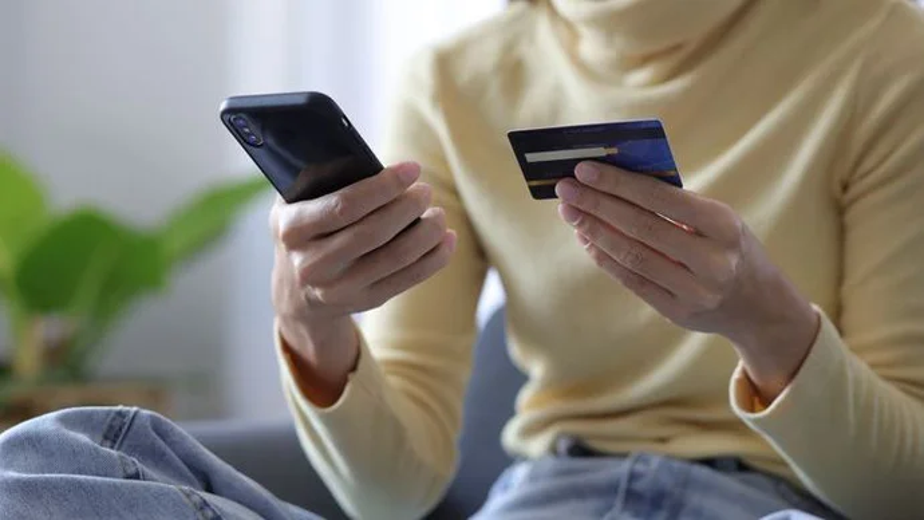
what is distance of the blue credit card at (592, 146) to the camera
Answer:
1.07 m
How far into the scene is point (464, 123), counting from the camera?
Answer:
1.38 m
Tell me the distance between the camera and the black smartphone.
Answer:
1.12 m
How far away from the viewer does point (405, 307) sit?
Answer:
1.40 m
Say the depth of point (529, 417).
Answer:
1.34 m
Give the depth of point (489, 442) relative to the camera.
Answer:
1.54 m
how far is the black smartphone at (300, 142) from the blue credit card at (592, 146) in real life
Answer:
0.16 m
